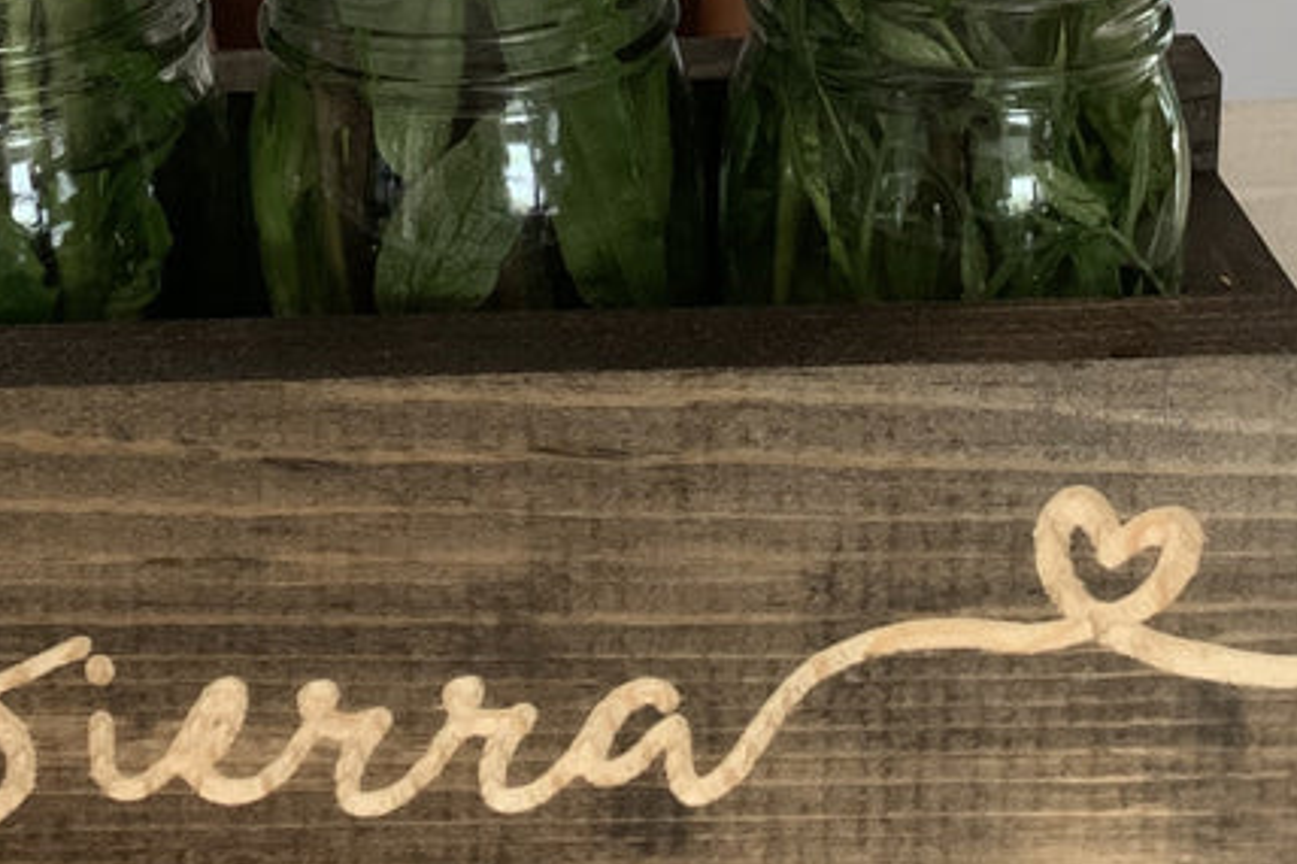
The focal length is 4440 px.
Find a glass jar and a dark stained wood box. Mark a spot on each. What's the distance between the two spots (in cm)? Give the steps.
Glass jar: pixel (953, 128), depth ~ 72.2 cm
Dark stained wood box: pixel (416, 626), depth ~ 70.5 cm
Gap across the image ~ 11.7 cm
Depth gap = 72.2 - 70.5 = 1.7 cm
Distance = sqrt(gap across the image**2 + depth gap**2) = sqrt(11.7**2 + 1.7**2) = 11.8 cm
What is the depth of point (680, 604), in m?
0.70
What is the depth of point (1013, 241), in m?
0.73
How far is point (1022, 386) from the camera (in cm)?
69.8
